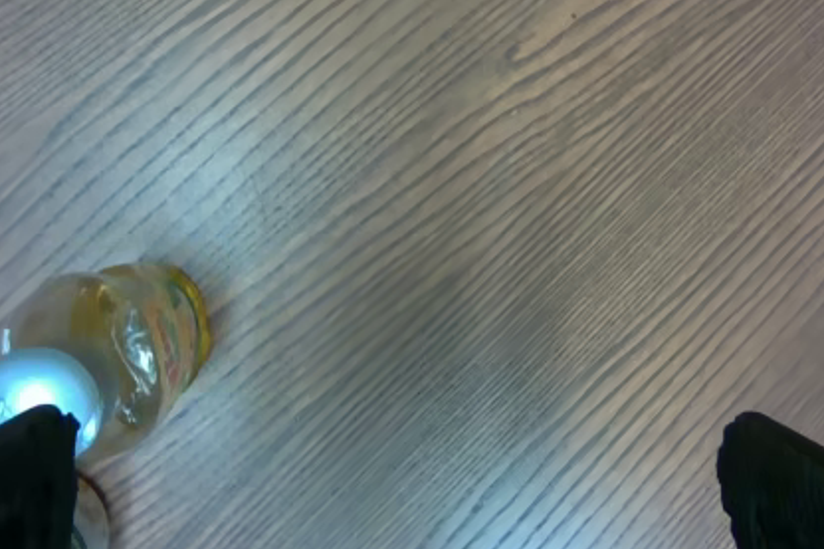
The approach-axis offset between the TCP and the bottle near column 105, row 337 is three inches.
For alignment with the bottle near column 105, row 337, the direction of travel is left.
